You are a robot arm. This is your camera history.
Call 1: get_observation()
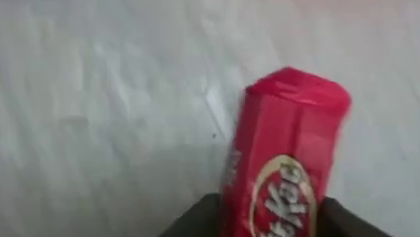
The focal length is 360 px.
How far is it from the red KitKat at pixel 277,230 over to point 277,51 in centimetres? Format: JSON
{"estimate_cm": 5.6}
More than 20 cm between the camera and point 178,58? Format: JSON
{"estimate": false}
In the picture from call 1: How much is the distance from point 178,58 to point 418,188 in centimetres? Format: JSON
{"estimate_cm": 8.7}
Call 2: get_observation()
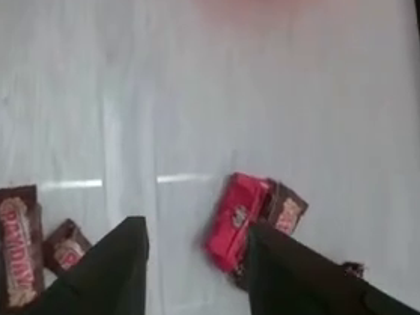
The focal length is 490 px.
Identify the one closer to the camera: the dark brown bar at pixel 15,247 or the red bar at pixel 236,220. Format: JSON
{"estimate": "dark brown bar"}
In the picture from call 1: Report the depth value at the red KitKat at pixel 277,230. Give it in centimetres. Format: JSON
{"estimate_cm": 8.5}
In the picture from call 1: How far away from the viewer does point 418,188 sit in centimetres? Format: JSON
{"estimate_cm": 11.0}
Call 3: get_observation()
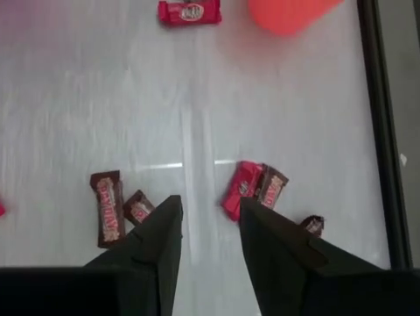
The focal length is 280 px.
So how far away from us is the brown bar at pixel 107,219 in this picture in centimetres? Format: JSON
{"estimate_cm": 33.3}
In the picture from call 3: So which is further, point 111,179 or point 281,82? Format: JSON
{"estimate": "point 281,82"}
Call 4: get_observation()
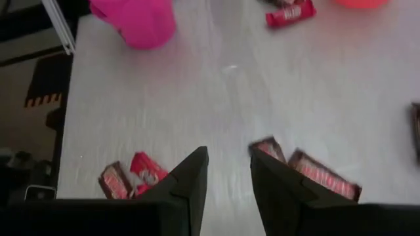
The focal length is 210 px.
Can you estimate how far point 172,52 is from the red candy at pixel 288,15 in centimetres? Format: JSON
{"estimate_cm": 22.3}
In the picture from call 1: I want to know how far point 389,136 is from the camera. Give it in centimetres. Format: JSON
{"estimate_cm": 11.2}
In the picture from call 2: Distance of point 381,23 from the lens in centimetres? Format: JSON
{"estimate_cm": 51.2}
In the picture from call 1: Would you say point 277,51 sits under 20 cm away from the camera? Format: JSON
{"estimate": true}
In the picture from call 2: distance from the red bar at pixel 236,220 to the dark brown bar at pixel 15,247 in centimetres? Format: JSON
{"estimate_cm": 17.4}
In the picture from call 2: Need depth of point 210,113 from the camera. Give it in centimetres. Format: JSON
{"estimate_cm": 42.8}
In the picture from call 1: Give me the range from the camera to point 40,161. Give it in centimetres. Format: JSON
{"estimate_cm": 10.3}
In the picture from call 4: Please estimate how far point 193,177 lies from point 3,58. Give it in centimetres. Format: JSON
{"estimate_cm": 263.6}
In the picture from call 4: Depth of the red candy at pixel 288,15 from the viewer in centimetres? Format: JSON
{"estimate_cm": 38.2}
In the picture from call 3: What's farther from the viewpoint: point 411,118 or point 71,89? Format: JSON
{"estimate": "point 411,118"}
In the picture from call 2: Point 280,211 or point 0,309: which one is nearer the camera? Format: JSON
{"estimate": "point 0,309"}
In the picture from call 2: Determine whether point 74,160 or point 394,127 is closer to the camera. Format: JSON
{"estimate": "point 74,160"}
